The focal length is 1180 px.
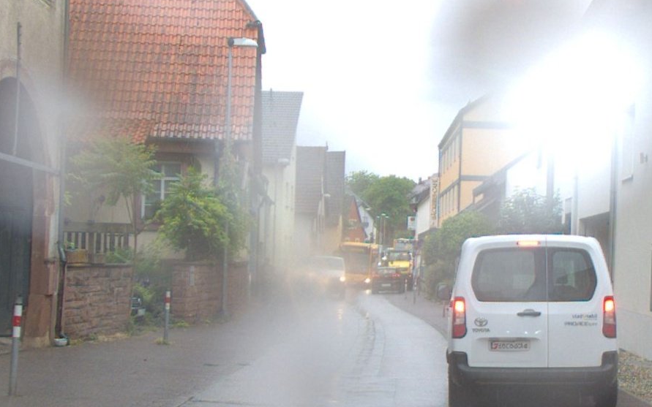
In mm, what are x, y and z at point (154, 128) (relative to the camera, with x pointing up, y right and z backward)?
(1743, -4173, -29271)

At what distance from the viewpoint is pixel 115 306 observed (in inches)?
849

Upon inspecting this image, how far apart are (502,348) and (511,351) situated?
0.10 m

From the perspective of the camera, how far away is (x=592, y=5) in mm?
22458

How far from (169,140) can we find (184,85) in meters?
2.02

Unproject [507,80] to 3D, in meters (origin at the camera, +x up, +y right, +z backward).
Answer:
(6.29, 9.78, -63.59)

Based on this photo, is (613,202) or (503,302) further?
(613,202)

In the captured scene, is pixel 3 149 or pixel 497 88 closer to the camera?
pixel 3 149

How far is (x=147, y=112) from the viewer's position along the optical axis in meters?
29.8

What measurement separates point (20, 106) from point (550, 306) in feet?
31.7

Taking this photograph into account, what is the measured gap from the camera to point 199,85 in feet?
100

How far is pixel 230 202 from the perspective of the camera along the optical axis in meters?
28.0

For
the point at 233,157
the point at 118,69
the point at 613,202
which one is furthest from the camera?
the point at 118,69

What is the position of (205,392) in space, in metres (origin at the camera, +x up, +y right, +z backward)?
(-2.05, -1.36, -13.43)

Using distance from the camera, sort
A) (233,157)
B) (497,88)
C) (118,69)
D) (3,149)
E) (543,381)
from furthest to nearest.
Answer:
(497,88) > (118,69) > (233,157) > (3,149) > (543,381)

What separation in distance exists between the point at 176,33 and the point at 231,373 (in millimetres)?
17602

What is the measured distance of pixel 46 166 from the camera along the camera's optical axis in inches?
724

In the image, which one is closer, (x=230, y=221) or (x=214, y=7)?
(x=230, y=221)

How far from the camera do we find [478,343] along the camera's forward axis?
38.8 ft

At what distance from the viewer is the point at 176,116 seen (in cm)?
2987

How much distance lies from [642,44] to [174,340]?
988cm

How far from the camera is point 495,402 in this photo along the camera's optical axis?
1175cm

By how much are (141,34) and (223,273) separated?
7182 millimetres
